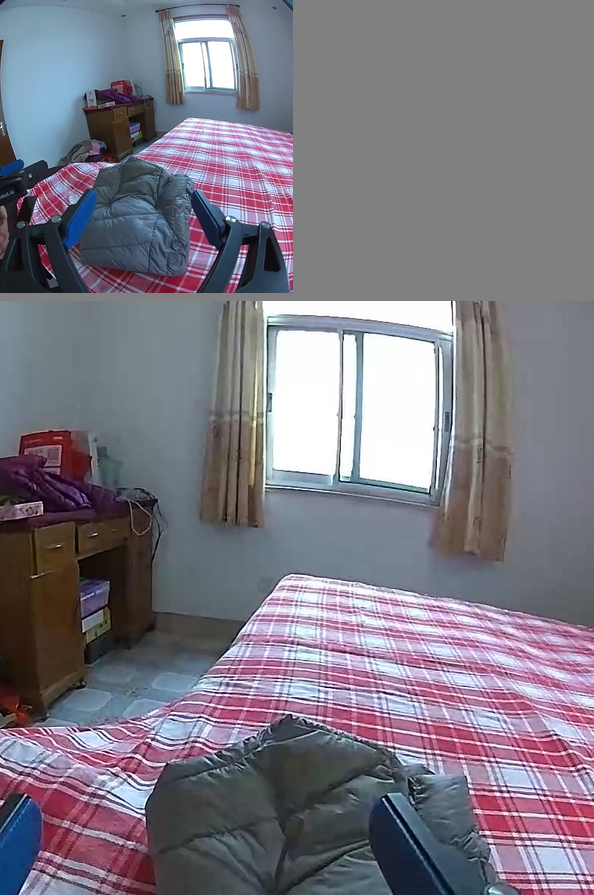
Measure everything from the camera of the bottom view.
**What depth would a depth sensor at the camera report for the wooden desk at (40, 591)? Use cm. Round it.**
142

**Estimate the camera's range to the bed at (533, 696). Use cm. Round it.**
80

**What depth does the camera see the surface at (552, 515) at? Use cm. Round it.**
224

